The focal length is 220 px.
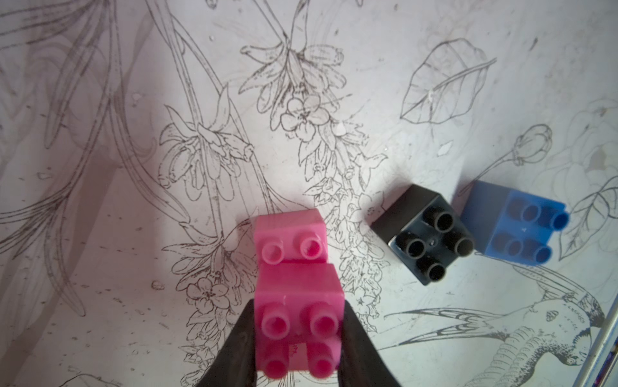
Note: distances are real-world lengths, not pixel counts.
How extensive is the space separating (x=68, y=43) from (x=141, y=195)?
6.4 cm

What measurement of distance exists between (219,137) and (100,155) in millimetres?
54

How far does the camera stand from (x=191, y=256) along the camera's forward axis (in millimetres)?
113

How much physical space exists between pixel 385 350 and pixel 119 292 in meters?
0.16

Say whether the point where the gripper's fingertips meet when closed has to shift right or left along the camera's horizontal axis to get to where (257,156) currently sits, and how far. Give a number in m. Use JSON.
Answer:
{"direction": "left", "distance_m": 0.020}

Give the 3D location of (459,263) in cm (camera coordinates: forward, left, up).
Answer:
(12.8, -9.5, -4.1)

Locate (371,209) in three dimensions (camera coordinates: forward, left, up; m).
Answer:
(0.116, -0.039, -0.010)

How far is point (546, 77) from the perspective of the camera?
0.11 m

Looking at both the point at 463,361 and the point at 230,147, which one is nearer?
the point at 230,147

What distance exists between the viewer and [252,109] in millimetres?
100

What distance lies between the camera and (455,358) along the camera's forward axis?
0.14 meters

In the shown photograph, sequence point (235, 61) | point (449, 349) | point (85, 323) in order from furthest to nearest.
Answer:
1. point (449, 349)
2. point (85, 323)
3. point (235, 61)

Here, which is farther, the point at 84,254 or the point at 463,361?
the point at 463,361

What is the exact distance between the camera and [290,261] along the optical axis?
9.3 cm

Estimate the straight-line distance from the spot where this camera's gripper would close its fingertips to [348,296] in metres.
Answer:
0.04

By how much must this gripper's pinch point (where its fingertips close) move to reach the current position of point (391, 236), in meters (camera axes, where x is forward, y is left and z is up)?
(0.004, -0.042, 0.030)

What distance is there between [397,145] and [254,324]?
9.8 cm

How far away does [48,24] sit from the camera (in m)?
0.09

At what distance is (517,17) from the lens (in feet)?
0.33

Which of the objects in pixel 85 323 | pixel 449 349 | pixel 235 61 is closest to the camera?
pixel 235 61

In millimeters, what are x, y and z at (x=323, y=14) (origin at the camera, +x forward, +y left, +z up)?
(94, -11, 71)

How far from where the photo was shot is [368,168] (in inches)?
4.36

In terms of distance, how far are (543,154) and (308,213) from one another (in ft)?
0.43

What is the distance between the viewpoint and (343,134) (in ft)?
0.35

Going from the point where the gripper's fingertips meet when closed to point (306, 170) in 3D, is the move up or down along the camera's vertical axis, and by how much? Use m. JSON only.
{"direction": "up", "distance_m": 0.059}

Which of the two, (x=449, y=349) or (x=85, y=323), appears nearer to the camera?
(x=85, y=323)

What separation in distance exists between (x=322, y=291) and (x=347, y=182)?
5.3cm
